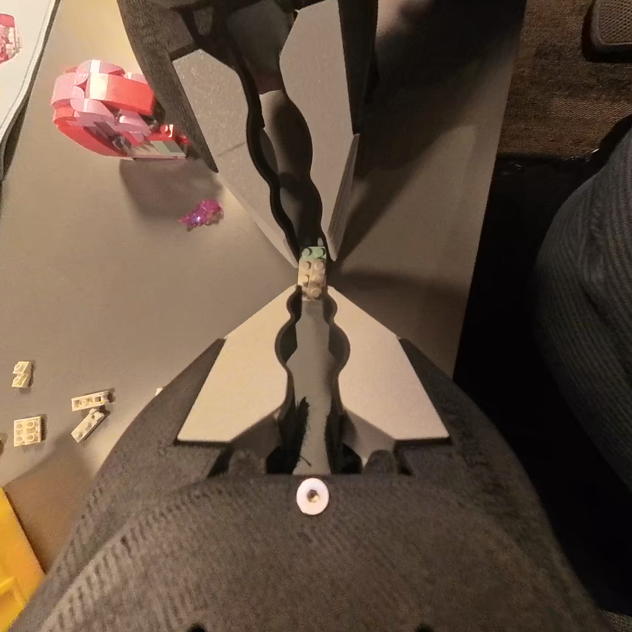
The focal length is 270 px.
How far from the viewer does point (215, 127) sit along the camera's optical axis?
0.116 m

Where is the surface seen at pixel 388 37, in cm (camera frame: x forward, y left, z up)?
(17.9, -4.9, 18.8)

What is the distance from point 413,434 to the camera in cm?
6.5

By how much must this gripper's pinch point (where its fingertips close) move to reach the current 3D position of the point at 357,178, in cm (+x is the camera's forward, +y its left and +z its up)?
(1.8, -2.6, 7.3)

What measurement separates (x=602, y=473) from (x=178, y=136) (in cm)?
35.7

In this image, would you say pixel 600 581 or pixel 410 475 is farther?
pixel 600 581

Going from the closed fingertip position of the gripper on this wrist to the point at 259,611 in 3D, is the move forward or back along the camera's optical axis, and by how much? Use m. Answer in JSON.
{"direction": "back", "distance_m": 0.114}

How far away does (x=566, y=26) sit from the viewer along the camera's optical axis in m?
0.854

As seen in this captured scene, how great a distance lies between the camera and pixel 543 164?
29.2 centimetres

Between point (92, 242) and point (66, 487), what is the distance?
6.37 inches

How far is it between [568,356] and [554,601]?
0.208m

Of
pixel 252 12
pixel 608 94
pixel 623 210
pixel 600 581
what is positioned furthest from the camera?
pixel 608 94

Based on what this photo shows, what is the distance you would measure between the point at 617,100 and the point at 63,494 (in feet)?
4.813

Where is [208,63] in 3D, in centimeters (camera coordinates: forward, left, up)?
(10.4, 4.2, 9.9)

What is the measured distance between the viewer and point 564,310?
7.62 inches

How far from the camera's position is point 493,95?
0.543ft

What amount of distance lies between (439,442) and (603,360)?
0.616 ft

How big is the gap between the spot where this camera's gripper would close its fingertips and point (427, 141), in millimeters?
119

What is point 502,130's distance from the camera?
0.842 metres

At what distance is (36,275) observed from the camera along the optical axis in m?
0.190

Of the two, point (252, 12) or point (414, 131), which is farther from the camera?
point (414, 131)

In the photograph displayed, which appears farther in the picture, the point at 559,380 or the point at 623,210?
the point at 559,380

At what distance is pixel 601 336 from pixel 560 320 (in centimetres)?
2.6

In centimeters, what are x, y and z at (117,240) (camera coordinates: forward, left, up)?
(18.6, 13.9, 5.3)

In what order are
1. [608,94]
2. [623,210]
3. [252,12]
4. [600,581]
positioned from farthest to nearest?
1. [608,94]
2. [600,581]
3. [623,210]
4. [252,12]

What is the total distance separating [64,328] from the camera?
18.2 cm

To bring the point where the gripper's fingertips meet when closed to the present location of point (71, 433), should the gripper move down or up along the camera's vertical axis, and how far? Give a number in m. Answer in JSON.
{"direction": "down", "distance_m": 0.091}
